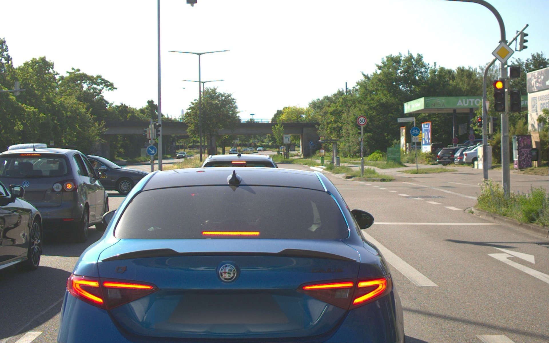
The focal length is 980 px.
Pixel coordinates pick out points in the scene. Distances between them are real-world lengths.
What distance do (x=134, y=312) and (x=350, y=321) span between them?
1022 millimetres

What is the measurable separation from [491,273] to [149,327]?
28.8 ft

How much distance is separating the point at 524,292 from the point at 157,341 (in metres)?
7.20

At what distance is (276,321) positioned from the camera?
457 cm

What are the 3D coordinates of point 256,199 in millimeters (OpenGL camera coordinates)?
(-76, -150, -4688)

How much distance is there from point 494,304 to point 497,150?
169 feet

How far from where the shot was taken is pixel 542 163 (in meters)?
56.6

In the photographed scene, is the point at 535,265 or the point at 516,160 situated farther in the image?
the point at 516,160

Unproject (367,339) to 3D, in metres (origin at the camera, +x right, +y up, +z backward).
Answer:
(0.45, -0.80, -4.63)

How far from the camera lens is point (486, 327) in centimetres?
865

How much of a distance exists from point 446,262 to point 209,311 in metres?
9.70

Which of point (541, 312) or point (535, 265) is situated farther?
point (535, 265)

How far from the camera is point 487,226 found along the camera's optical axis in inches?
814

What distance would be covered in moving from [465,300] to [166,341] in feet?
20.6

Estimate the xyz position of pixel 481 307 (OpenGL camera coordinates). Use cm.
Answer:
(209, -139, -982)

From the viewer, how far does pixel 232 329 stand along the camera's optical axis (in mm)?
4601

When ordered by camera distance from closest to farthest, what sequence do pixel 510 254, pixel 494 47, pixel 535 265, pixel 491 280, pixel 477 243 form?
pixel 491 280, pixel 535 265, pixel 510 254, pixel 477 243, pixel 494 47

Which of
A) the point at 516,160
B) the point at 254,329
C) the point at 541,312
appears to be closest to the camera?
the point at 254,329

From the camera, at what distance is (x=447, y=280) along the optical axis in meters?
11.9

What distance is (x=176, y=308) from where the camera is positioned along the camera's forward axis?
14.5 feet

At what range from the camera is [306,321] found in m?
4.64

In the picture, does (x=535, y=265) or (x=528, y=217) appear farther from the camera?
(x=528, y=217)

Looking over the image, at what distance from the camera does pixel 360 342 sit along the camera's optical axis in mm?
4607
